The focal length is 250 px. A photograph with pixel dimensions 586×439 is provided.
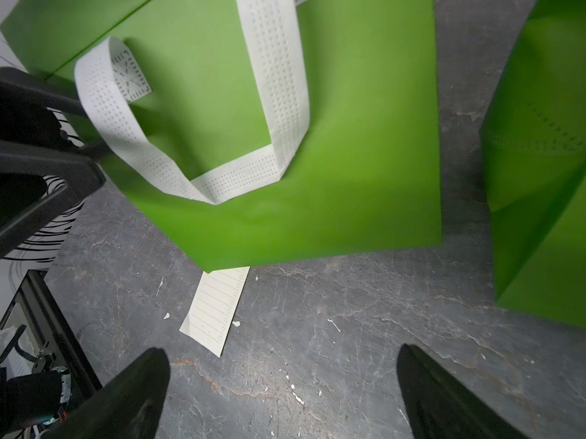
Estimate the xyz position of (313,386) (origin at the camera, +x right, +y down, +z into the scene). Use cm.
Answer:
(1.9, 14.8, 23.6)

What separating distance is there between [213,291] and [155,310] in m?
0.106

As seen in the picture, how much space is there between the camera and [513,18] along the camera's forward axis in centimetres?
25.6

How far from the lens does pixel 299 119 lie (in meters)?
0.132

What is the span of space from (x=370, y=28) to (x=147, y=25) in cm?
11.4

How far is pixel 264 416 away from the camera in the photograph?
246 millimetres

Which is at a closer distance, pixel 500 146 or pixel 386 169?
pixel 386 169

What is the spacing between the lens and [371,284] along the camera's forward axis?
241 mm

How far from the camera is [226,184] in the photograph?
6.83 inches

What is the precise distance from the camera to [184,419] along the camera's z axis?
280 mm

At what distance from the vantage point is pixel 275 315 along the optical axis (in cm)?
27.1

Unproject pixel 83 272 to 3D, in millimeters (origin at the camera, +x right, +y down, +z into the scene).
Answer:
(-391, 93, 442)

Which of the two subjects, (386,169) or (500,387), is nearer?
(386,169)

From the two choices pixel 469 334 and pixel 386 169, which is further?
pixel 469 334

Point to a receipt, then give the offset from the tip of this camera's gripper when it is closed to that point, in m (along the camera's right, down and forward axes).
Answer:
(217, 309), offset (-0.091, 0.054, 0.207)

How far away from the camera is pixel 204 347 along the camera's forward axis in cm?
29.5

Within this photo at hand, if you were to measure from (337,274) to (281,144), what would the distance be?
157 millimetres

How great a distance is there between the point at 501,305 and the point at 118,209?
557mm
